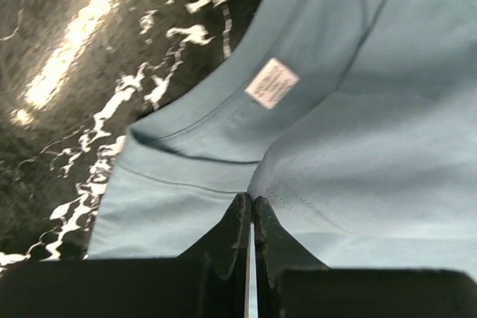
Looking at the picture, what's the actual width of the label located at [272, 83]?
2.7cm
